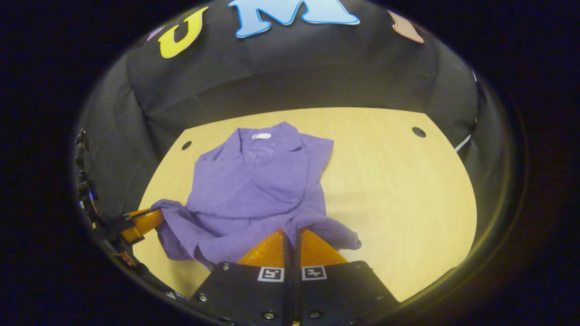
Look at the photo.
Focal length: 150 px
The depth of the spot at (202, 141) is 50 cm.
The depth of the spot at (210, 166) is 38 cm.
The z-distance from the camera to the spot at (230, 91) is 45 cm.
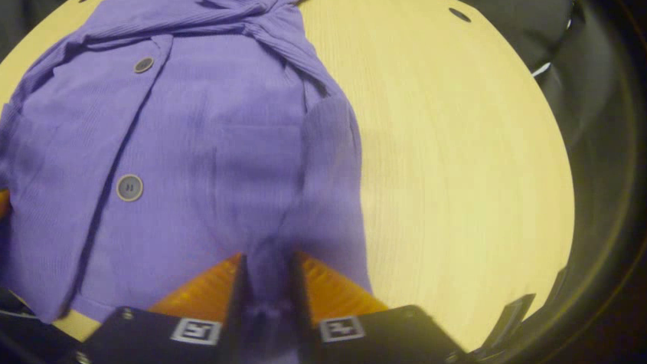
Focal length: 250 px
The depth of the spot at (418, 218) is 18 cm.
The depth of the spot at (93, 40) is 14 cm.
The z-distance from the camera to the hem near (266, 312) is 13 cm.
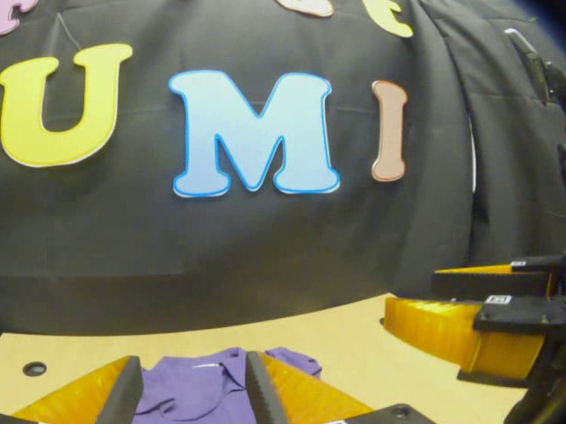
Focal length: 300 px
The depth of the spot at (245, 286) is 72 cm.
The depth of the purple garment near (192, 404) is 37 cm.
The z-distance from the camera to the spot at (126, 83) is 55 cm.
